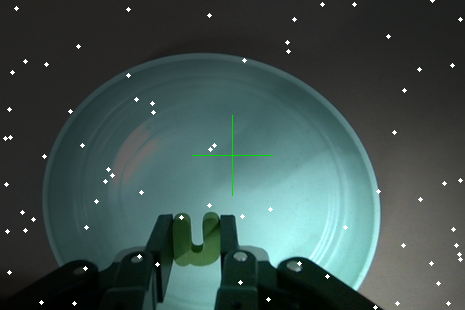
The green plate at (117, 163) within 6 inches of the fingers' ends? yes
